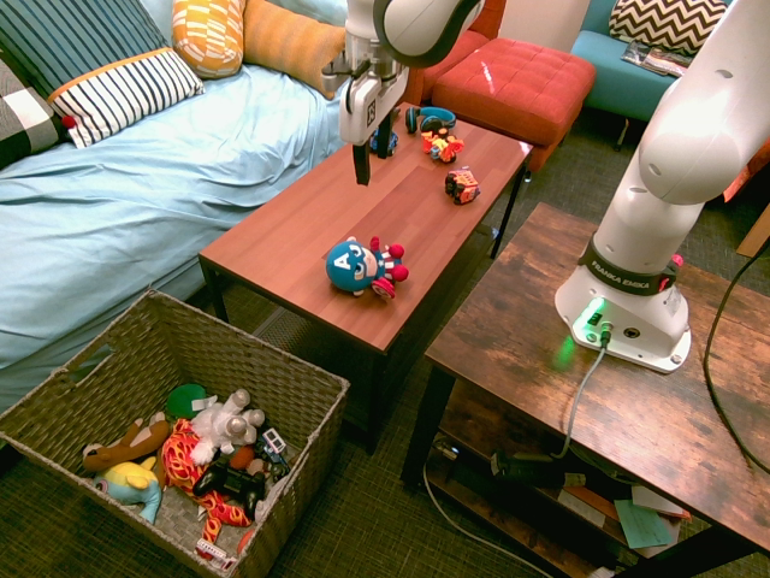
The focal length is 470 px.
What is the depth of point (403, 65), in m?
0.655
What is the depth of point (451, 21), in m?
0.490
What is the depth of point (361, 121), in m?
0.634
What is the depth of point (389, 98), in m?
0.713
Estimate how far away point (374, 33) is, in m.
0.604
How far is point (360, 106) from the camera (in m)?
0.622
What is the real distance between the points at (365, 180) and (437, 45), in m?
0.281
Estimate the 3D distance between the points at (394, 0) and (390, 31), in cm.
2.9
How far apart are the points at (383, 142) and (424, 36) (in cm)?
30.8
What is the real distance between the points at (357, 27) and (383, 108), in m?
0.121
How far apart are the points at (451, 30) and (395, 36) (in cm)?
6.0
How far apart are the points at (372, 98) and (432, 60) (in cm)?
14.2
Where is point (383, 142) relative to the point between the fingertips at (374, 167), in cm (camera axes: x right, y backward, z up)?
1.4, -0.6, 4.5
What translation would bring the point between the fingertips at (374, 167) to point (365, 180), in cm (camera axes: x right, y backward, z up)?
-1.5, 3.8, -2.9
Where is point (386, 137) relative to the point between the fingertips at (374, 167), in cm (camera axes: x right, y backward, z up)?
2.0, 0.3, 5.0
